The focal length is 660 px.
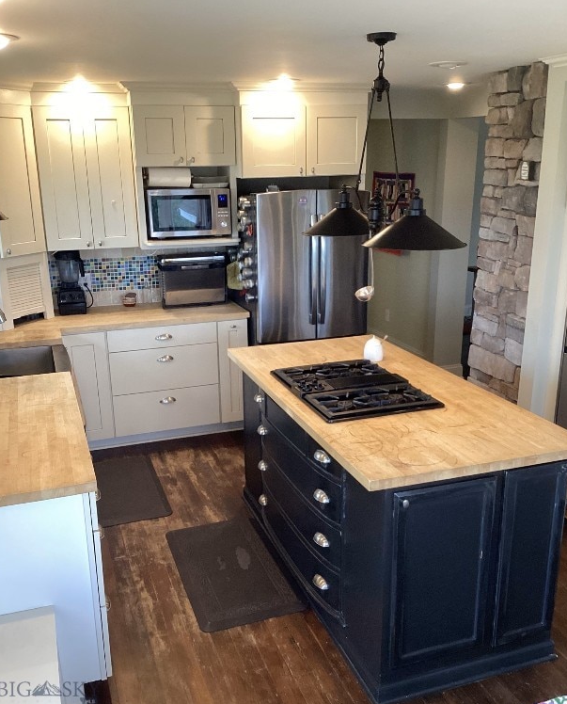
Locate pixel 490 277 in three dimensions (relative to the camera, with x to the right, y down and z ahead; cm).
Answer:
(130, -47, 417)

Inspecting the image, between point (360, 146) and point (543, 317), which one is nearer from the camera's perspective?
point (543, 317)

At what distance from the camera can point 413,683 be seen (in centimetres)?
243

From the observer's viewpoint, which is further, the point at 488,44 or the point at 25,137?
the point at 25,137

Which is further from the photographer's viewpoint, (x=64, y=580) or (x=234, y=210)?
(x=234, y=210)

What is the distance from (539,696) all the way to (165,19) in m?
2.80

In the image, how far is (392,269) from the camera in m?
6.51

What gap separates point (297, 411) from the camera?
2727 millimetres

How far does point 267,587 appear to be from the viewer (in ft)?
10.2

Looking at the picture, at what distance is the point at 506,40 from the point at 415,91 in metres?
2.32

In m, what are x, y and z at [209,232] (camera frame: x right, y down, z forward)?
(-0.53, -0.85, 4.71)

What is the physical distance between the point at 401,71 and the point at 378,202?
143 centimetres

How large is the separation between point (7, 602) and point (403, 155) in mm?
5175

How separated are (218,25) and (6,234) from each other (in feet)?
7.28

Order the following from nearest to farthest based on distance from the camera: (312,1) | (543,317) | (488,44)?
(312,1) < (488,44) < (543,317)

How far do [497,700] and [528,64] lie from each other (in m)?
3.13

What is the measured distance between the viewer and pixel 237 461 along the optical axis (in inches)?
175

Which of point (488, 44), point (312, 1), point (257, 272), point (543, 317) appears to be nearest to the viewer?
point (312, 1)

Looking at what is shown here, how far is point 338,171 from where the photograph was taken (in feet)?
15.4

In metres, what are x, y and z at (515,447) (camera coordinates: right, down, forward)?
(0.82, 0.34, 2.35)

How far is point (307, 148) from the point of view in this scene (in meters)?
4.56

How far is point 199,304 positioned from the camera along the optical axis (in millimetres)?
4877

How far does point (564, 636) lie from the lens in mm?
2749
